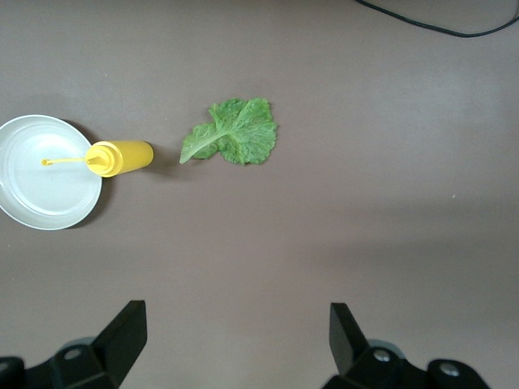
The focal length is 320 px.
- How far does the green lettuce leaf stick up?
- 4 cm.
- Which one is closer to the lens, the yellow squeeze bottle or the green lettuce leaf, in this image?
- The yellow squeeze bottle.
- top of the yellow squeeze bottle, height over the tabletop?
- 16 cm.
